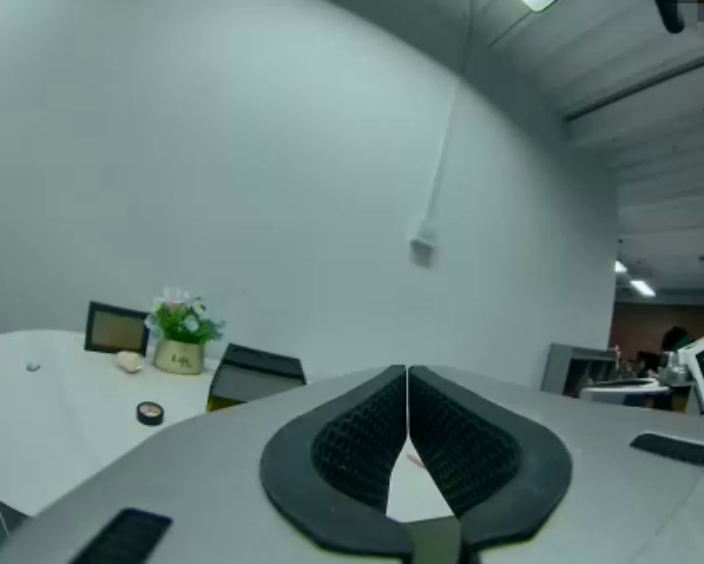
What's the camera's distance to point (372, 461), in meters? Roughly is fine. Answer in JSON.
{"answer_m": 0.08}

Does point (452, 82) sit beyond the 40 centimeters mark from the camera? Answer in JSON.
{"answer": true}

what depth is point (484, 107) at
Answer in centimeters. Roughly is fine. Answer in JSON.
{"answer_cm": 97}

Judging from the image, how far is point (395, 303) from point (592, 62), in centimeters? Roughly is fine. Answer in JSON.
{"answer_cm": 176}

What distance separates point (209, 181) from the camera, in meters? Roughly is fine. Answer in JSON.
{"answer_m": 0.71}

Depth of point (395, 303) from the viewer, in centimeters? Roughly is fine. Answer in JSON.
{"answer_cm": 90}

